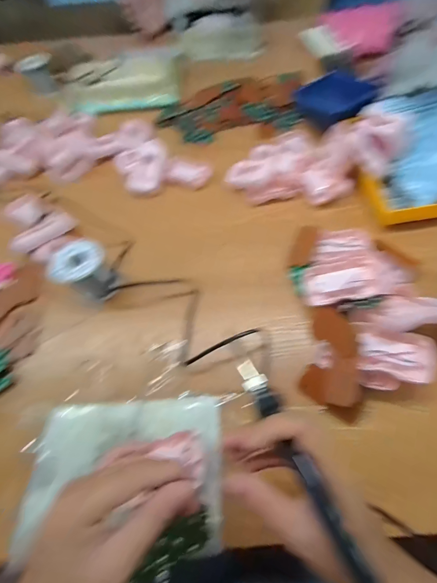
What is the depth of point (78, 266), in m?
0.346
